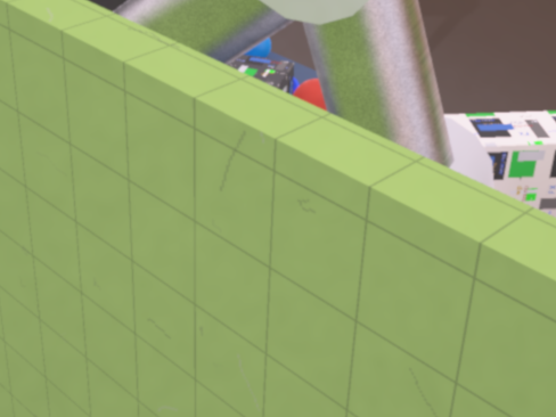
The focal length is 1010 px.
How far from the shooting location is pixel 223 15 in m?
0.711

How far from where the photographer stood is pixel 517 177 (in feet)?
2.894

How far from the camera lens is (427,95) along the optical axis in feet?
2.382

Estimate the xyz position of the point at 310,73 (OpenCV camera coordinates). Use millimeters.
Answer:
(43, -179, 1338)

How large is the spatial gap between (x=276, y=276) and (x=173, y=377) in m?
0.076

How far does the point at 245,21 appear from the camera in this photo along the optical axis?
713 mm

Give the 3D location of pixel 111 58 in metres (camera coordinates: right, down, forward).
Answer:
(-0.047, -0.042, 0.281)

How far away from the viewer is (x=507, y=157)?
86.9 centimetres

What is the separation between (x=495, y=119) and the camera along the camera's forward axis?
0.901 m

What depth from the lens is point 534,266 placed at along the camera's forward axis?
204 mm

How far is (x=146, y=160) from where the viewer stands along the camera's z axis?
28.8 centimetres

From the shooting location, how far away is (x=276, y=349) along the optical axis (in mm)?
277

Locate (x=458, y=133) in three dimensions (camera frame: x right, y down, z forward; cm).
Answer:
(14.1, -5.9, 79.8)
